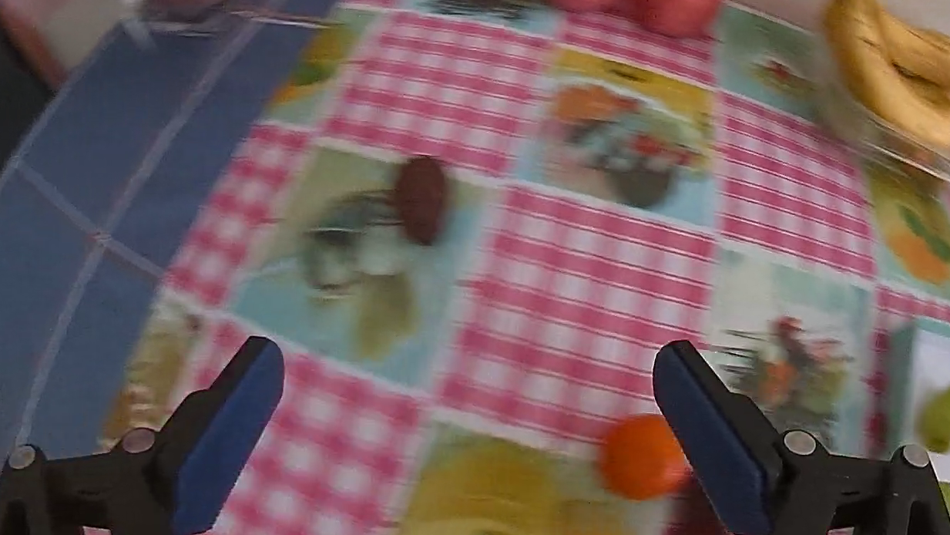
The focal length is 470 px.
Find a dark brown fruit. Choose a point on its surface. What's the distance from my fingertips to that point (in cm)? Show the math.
Where the fingertips would meet: at (463, 328), depth ≈ 13.1 cm
Dark brown fruit: at (419, 196), depth ≈ 22.2 cm
Ahead = object depth - fingertip depth = 22.2 - 13.1 = 9.1 cm
Right of the fingertips ≈ -2.1 cm
Down from the fingertips ≈ -3.9 cm
Total distance = √(ahead² + right² + down²) = √(9.1² + (-2.1)² + (-3.9)²) = 10.1 cm
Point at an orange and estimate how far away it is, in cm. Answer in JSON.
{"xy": [642, 453], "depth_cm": 15.7}
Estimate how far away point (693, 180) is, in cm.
24.6
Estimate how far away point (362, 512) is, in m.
0.173
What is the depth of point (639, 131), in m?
0.263
